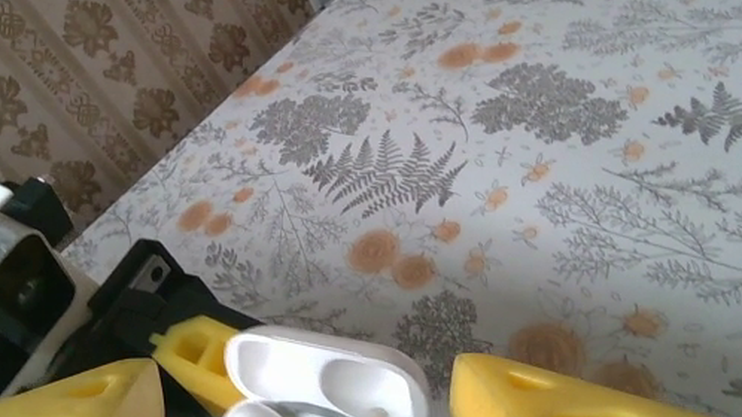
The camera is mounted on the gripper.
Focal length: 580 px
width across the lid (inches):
0.8
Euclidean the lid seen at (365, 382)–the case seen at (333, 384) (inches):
0.4
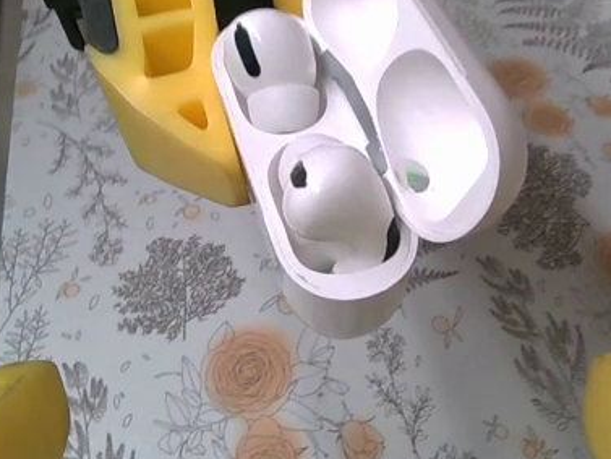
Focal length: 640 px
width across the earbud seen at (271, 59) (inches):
0.6
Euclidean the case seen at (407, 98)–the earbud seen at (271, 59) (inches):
0.9
